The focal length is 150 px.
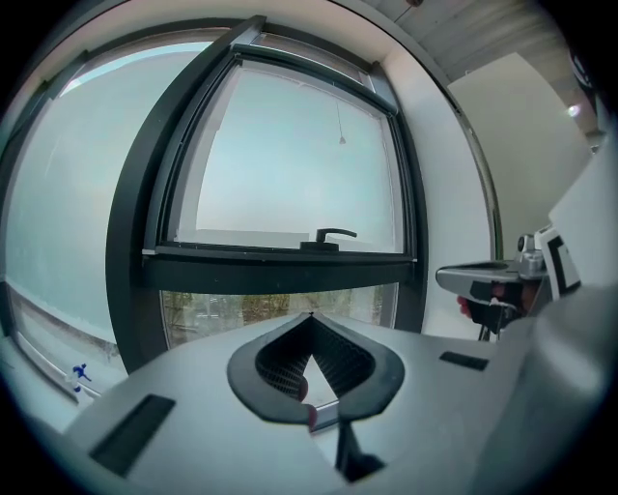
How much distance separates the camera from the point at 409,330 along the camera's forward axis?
1.666 feet

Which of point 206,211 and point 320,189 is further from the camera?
point 320,189

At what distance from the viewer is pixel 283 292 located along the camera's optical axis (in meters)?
0.326

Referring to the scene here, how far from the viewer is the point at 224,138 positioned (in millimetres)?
336

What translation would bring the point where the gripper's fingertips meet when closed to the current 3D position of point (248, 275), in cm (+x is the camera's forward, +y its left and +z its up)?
(18.7, 13.8, -1.1)

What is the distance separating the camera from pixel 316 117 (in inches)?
18.31

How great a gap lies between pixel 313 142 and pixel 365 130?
346mm

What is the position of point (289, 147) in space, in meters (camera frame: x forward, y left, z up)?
(0.415, 0.064, 0.314)

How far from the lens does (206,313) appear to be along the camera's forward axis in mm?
318

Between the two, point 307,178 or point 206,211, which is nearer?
point 206,211

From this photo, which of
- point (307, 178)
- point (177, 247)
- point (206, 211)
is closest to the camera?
point (177, 247)

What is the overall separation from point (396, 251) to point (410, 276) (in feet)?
0.403

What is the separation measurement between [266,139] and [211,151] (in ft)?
0.554

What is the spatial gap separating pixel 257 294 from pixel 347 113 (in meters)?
0.817

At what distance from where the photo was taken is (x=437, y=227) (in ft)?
1.550

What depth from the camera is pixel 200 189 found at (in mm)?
314

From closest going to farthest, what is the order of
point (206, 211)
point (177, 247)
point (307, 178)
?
1. point (177, 247)
2. point (206, 211)
3. point (307, 178)

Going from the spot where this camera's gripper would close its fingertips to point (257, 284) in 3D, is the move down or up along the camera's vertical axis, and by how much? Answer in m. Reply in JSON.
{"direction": "down", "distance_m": 0.033}

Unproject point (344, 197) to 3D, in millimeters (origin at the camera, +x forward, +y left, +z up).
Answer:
(486, -122, 165)

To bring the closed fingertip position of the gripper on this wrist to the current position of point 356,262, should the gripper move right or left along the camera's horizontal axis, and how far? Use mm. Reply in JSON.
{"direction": "right", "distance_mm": 130}

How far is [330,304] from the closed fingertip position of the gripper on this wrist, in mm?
382

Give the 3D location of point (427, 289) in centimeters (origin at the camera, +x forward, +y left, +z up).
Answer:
(49.4, -49.0, -18.4)

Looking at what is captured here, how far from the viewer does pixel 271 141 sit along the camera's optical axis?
39.3 centimetres

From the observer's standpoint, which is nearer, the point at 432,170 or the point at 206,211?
the point at 206,211

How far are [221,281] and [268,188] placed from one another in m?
0.272

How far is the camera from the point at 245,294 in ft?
0.962

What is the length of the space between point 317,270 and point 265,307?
18.2cm
